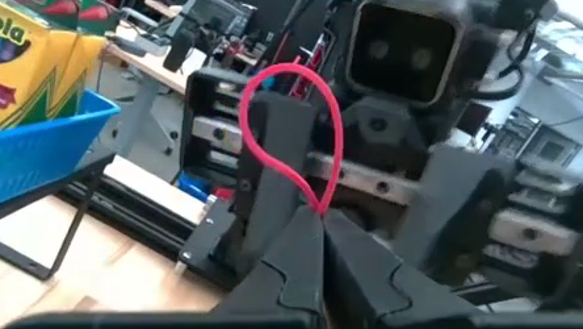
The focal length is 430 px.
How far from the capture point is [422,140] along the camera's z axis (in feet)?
0.600

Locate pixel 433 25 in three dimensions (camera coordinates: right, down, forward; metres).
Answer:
(0.057, -0.056, 0.170)

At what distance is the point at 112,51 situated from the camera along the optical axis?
1.578 m

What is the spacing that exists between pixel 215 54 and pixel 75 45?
2047mm

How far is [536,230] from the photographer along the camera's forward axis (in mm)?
167

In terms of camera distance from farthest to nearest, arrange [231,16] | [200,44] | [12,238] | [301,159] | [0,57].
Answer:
[231,16] > [200,44] > [12,238] > [0,57] > [301,159]

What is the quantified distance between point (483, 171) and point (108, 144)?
0.916 ft

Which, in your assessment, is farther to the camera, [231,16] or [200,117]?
[231,16]

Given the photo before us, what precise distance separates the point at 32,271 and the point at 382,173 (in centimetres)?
34.7

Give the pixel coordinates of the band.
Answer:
(292, 88)

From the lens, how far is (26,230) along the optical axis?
16.54 inches

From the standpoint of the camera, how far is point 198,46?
2.022 m

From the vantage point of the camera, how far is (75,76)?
0.248m

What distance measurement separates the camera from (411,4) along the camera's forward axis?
0.547ft

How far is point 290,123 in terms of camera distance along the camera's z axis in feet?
0.545

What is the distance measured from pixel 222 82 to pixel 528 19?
159 mm

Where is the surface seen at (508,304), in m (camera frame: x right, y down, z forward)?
(0.251, 0.162, 0.496)

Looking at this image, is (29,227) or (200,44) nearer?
(29,227)
